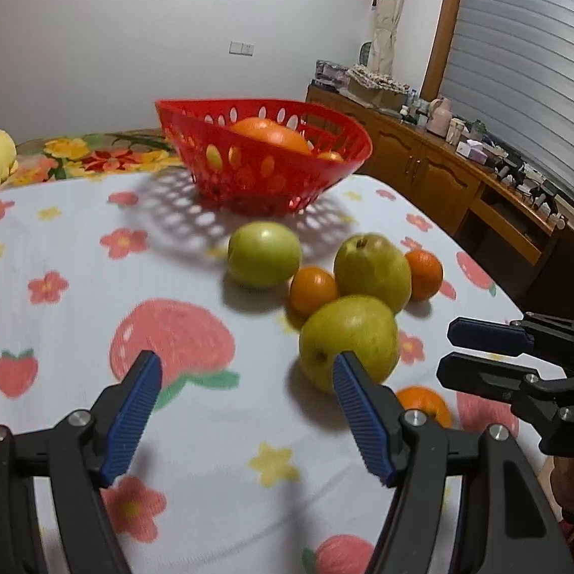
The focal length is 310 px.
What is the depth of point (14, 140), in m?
1.511
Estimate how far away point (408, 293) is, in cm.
20.2
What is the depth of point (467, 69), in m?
1.242
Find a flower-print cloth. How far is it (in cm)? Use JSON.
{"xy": [247, 471], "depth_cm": 13.5}
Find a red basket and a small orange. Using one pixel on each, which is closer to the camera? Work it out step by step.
Red basket: pixel (256, 177), depth ≈ 25.0 cm
Small orange: pixel (314, 287), depth ≈ 20.9 cm
Compare the depths: 20.9 < 25.0
Closer: small orange
